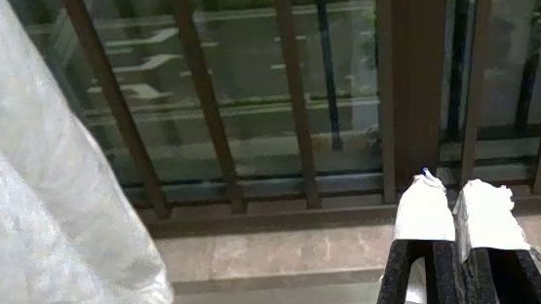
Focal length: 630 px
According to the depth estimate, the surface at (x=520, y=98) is 40.3 inches from the camera.
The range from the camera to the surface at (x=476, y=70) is 38.5 inches.
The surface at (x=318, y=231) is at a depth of 43.6 inches.
